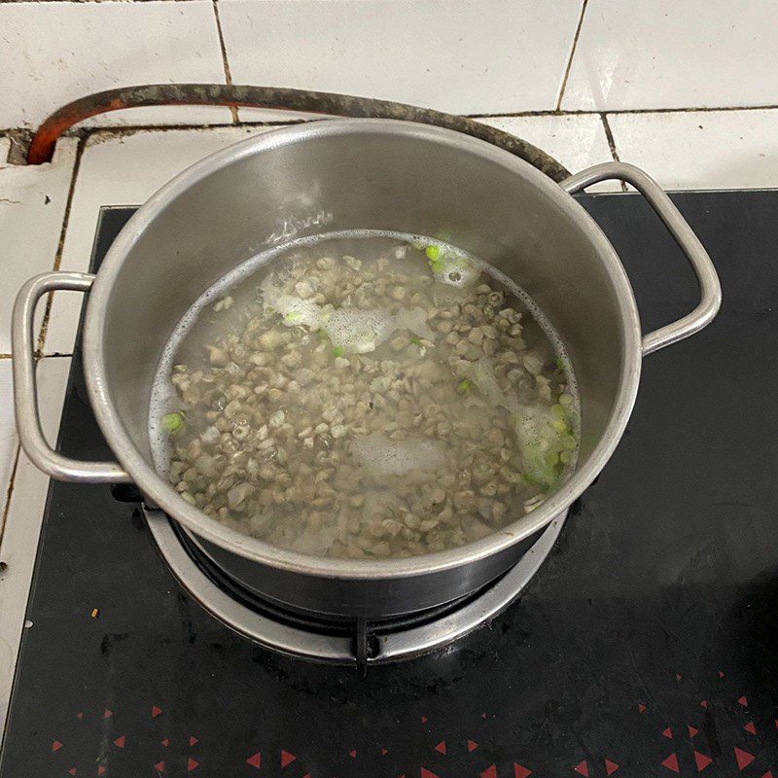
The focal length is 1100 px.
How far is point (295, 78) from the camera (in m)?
0.683
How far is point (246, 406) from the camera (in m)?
0.582
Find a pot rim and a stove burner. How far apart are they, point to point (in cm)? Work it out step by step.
Pot rim: pixel (317, 562), depth: about 42.7 cm
Stove burner: pixel (339, 633), depth: about 52.1 cm
Gap in the image plane: about 4.9 cm
Depth gap = 52.1 - 42.7 = 9.4 cm
Distance = sqrt(gap in the image plane^2 + depth gap^2) = sqrt(4.9^2 + 9.4^2) = 10.6 cm
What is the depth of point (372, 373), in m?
0.594
